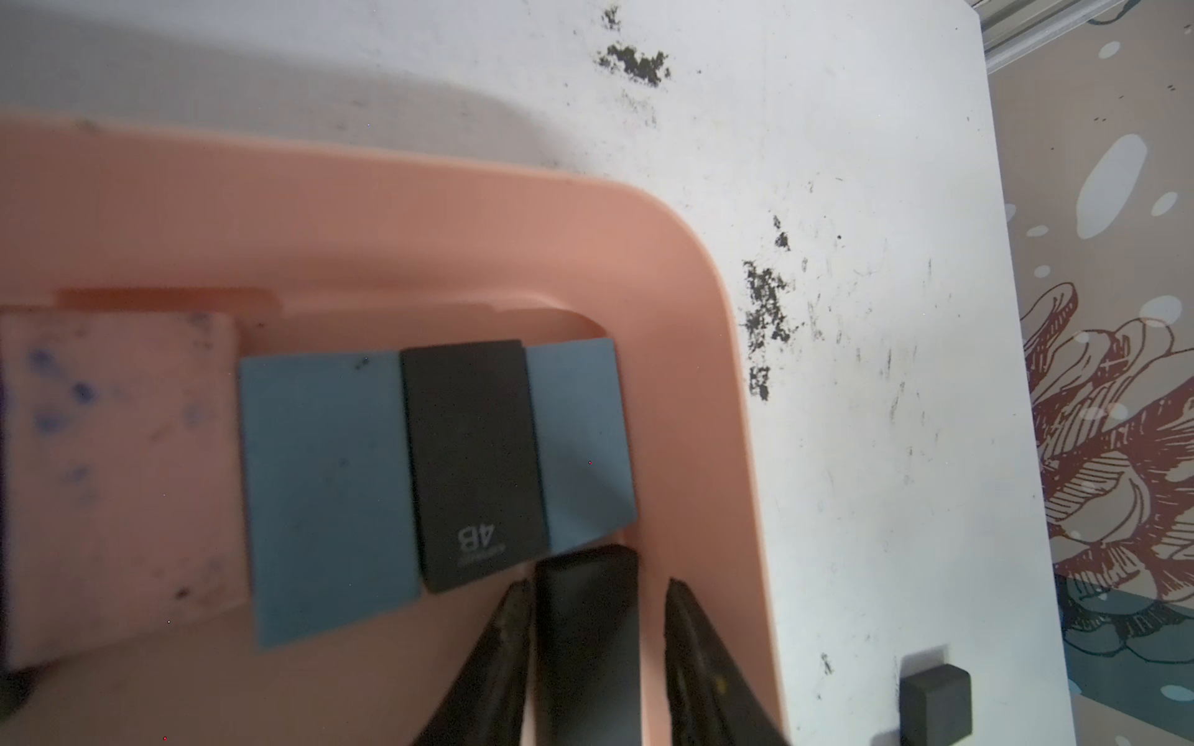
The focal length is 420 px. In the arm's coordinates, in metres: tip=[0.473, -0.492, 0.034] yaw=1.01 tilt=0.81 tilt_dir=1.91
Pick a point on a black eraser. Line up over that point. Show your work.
Black eraser: at (584, 640)
Where the gripper would land: (589, 598)
Error right in the image ~ -0.001 m
Error up in the image ~ -0.009 m
Image right, in the arm's axes = (cos(yaw), sin(yaw)) = (cos(1.01), sin(1.01)) = (0.532, 0.847)
Image up, in the arm's axes = (-sin(yaw), cos(yaw)) = (-0.847, 0.532)
Move = error right * image right + error up * image up = -0.001 * (0.532, 0.847) + (-0.009) * (-0.847, 0.532) = (0.007, -0.006) m
New position = tip + move = (0.473, -0.492) + (0.007, -0.006) = (0.480, -0.498) m
Distance to move = sqrt(0.007**2 + (-0.006)**2) = 0.009 m
Lined up before moving (within 0.02 m)? 0.009 < 0.02, so yes
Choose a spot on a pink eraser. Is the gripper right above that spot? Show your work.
Pink eraser: at (115, 478)
Where the gripper would land: (589, 598)
Error right in the image ~ -0.079 m
Error up in the image ~ 0.030 m
Image right, in the arm's axes = (cos(yaw), sin(yaw)) = (cos(1.01), sin(1.01)) = (0.532, 0.847)
Image up, in the arm's axes = (-sin(yaw), cos(yaw)) = (-0.847, 0.532)
Move = error right * image right + error up * image up = -0.079 * (0.532, 0.847) + 0.030 * (-0.847, 0.532) = (-0.067, -0.051) m
New position = tip + move = (0.473, -0.492) + (-0.067, -0.051) = (0.406, -0.543) m
Distance to move = sqrt((-0.067)**2 + (-0.051)**2) = 0.084 m
Lined up (within 0.02 m)? 0.084 >= 0.02, so no
